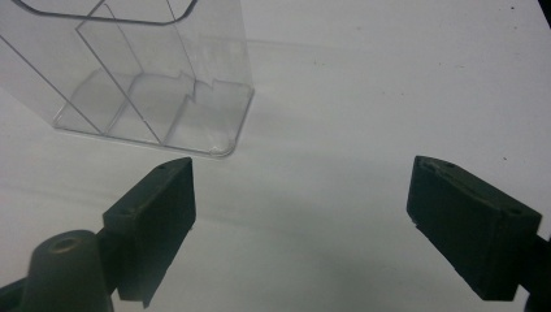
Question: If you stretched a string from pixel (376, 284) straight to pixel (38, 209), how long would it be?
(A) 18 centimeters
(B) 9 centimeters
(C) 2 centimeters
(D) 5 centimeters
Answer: A

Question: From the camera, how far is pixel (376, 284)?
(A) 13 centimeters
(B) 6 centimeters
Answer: A

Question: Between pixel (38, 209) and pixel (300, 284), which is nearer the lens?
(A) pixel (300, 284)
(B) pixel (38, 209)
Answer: A

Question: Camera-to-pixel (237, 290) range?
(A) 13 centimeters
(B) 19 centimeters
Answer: A

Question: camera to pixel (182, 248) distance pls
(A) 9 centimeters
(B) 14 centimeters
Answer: B

